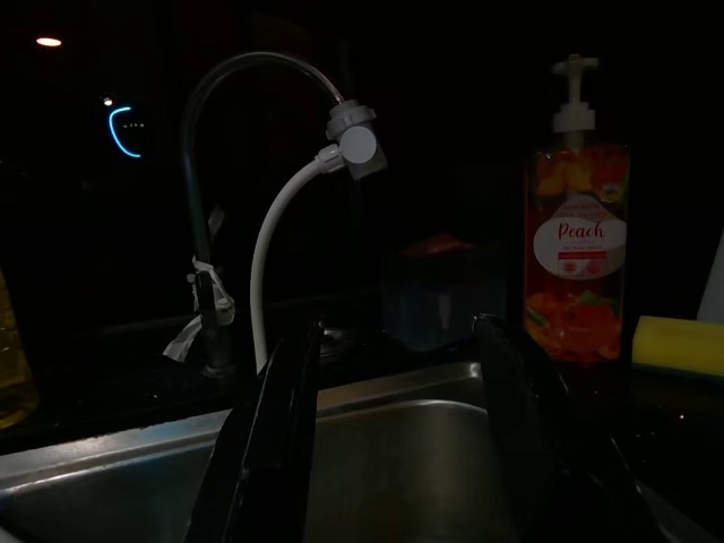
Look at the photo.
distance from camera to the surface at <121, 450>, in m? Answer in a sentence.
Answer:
That's 0.419 meters.
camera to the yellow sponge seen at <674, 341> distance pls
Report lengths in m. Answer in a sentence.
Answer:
It's roughly 0.424 meters from the lens.
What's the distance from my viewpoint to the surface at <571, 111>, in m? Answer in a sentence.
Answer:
The surface at <571, 111> sits about 0.423 meters away.
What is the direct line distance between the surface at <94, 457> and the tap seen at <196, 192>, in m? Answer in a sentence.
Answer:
It comes to 0.261 meters.
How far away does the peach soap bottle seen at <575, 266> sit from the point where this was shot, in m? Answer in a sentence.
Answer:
I'd estimate 0.434 meters.
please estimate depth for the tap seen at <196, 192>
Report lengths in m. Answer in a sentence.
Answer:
Its depth is about 0.440 meters.
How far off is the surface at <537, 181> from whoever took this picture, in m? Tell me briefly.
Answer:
0.431 meters, roughly.
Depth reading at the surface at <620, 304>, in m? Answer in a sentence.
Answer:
It's about 0.442 meters away.
